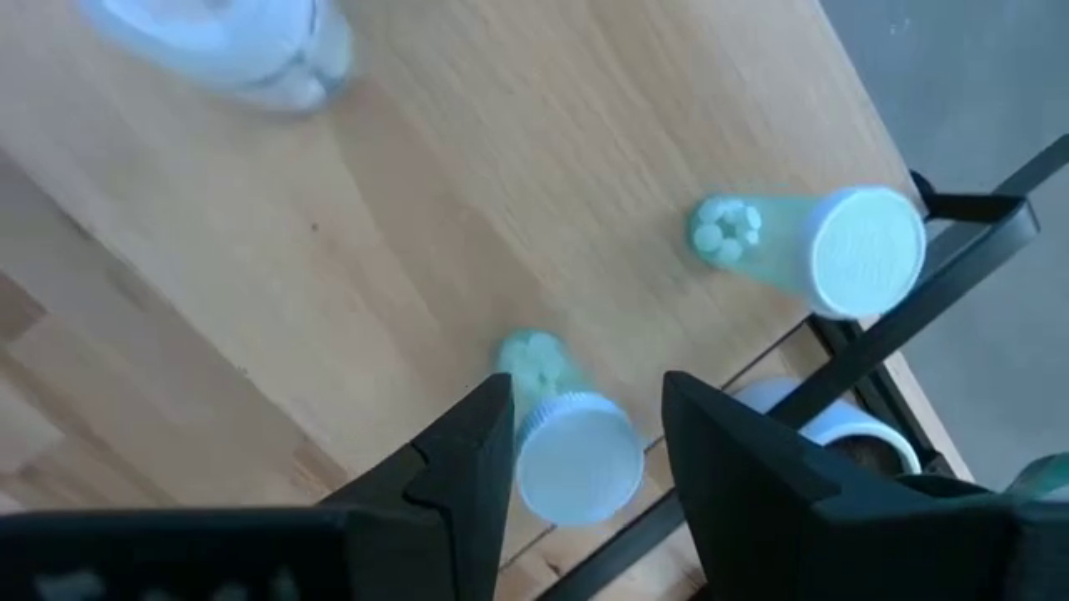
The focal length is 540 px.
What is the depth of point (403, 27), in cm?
14.2
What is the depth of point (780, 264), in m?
0.120
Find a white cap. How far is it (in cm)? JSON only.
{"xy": [862, 242], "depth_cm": 10.7}
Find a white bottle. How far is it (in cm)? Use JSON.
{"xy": [261, 49], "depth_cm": 8.8}
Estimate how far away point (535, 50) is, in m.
0.150
